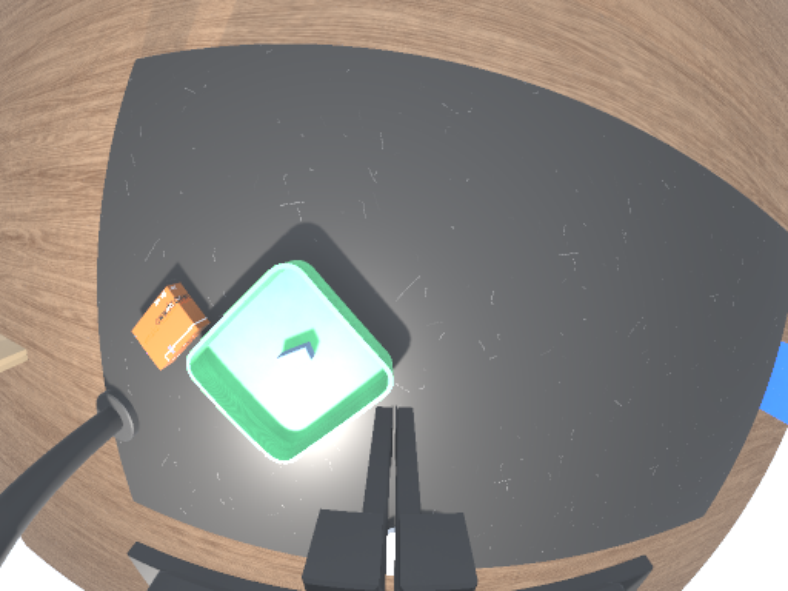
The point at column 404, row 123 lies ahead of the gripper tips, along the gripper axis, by 9.9 inches.
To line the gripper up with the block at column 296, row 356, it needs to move 4.5 inches to the left.
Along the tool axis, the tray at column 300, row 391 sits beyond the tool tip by 9.5 inches.
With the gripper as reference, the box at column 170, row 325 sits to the left.
